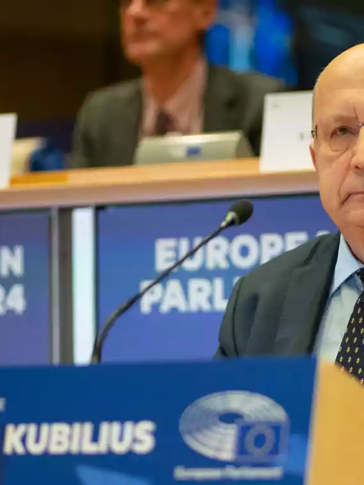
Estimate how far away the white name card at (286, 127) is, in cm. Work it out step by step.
Edges: (286, 92), (286, 171)
True size ≈ 22.7 cm
Size in the image = 171 - 92 = 79 px
Focal length ≈ 2210 px
Depth = focal length × true size / size in the image = 2210 × 22.7 / 79 = 635.0 cm
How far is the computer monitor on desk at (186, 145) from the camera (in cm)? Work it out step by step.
Edges: (136, 151), (249, 143)
True size ≈ 35.2 cm
Size in the image = √((249 - 136)² + (151 - 143)²) = 113 px
Depth = focal length × true size / size in the image = 2210 × 35.2 / 113 = 688.4 cm
